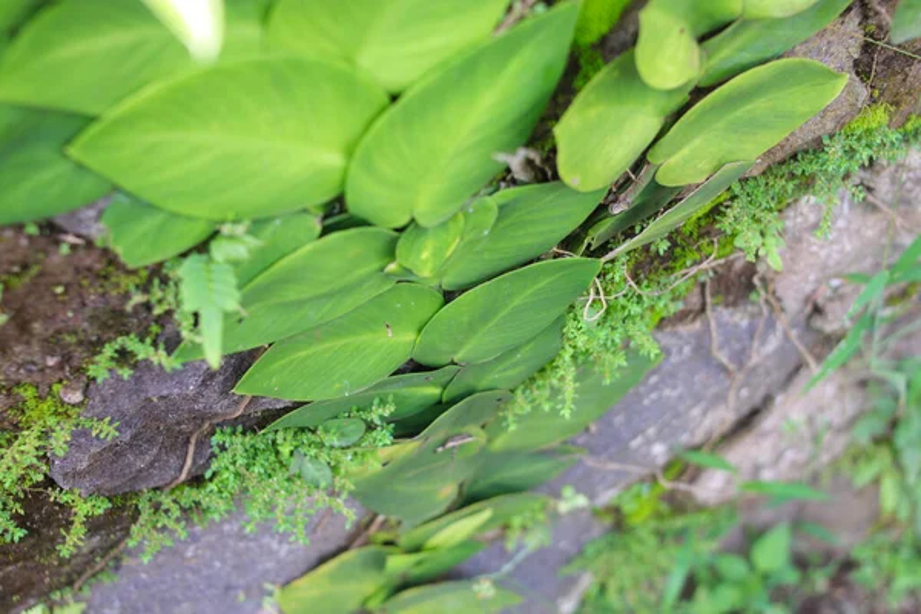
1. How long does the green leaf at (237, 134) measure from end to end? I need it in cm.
10.2 centimeters
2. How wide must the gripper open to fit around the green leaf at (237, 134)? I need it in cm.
5.1 centimeters
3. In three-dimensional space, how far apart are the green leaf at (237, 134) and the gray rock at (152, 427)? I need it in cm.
17.8 centimeters
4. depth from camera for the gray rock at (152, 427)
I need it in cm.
42.4 centimeters
